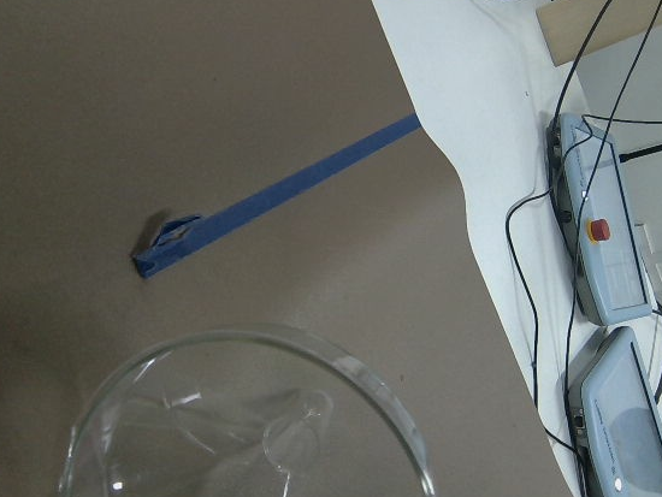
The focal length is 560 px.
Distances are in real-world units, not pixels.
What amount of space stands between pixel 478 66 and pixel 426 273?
16.69 inches

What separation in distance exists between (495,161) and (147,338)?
1.764 ft

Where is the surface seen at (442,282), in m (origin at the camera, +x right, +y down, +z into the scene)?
(0.070, 0.021, 0.350)

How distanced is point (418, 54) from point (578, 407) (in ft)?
1.447

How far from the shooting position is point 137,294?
0.685 ft

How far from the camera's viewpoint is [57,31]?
0.204 m

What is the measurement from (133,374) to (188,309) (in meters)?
0.033

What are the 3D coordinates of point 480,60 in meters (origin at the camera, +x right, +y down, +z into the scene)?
(0.182, -0.229, 0.678)

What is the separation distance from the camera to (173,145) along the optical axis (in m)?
0.231

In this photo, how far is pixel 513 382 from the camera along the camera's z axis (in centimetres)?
38.9

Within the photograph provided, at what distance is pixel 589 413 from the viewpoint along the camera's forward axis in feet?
2.132

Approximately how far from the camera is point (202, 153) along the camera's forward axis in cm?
24.1

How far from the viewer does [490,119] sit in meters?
0.667

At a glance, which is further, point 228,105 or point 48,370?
point 228,105

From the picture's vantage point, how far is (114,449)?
193 mm

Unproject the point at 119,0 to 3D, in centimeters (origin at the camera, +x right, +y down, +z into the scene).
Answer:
(-8.6, -10.1, 22.5)

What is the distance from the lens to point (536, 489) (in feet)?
1.272

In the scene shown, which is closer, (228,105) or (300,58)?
(228,105)

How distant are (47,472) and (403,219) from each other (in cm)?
22.3

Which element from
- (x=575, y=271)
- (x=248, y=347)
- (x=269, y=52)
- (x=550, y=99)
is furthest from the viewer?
(x=550, y=99)

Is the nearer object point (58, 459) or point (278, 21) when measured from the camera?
point (58, 459)

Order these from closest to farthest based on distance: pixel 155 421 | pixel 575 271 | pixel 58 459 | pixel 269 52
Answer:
pixel 58 459 → pixel 155 421 → pixel 269 52 → pixel 575 271

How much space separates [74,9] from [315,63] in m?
0.129
